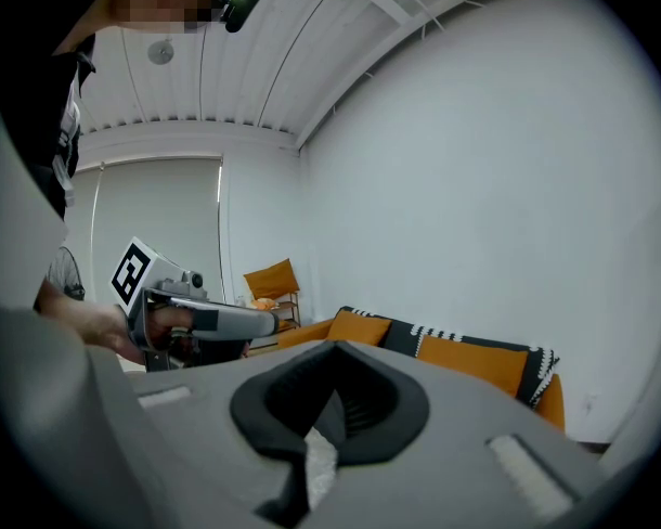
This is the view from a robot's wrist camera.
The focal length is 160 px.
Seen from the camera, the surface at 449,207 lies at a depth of twenty-nine inches.
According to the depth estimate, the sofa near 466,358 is twenty-one inches from the camera.
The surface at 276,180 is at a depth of seventy-eight inches.
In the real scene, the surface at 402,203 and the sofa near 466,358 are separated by thirty-eight inches, point to point.
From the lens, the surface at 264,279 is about seventy-five inches away.
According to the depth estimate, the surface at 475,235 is twenty-six inches from the camera.
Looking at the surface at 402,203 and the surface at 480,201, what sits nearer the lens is the surface at 480,201.
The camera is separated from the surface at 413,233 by thirty-seven inches.
